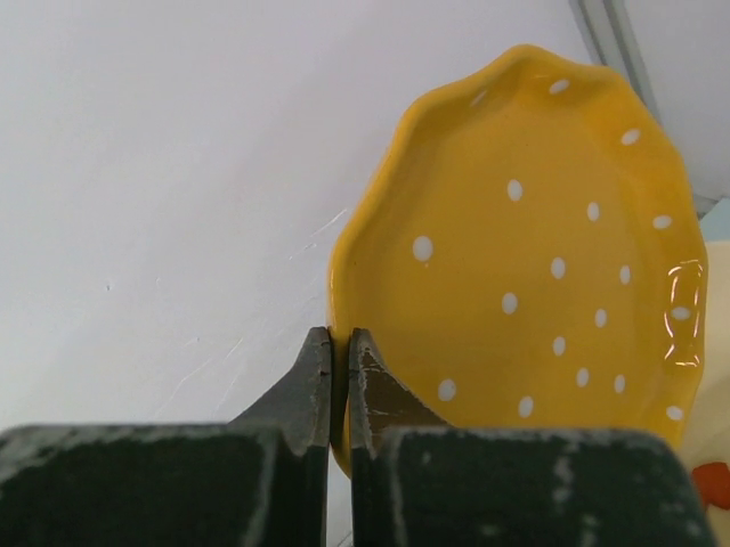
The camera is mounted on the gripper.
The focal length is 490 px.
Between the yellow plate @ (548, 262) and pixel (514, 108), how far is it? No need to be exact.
Approx. 62 millimetres
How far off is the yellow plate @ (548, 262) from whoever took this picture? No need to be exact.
Approx. 199 millimetres
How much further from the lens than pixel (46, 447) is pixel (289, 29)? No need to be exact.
Approx. 353 millimetres
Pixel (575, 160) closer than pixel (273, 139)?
Yep
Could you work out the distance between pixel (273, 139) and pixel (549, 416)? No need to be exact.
Approx. 319 millimetres
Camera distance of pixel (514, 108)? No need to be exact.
Approx. 180 millimetres
